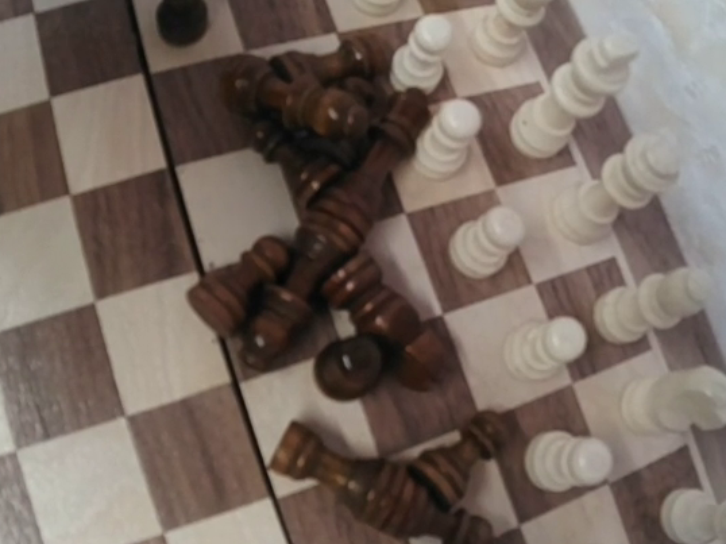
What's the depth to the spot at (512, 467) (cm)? 18.1
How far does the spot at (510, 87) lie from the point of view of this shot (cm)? 21.2
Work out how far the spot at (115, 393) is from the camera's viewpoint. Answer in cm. 16.8
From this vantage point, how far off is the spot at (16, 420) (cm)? 16.2
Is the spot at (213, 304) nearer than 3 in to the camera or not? No.
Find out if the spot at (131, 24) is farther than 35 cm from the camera No.
